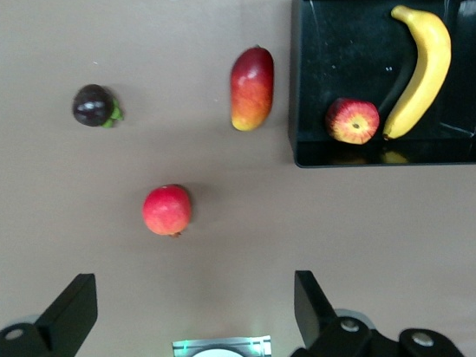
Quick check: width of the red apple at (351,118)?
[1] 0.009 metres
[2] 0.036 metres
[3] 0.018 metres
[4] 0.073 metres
4

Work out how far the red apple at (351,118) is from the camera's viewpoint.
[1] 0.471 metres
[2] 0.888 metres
1

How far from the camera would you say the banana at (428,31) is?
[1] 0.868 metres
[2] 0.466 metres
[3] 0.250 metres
2

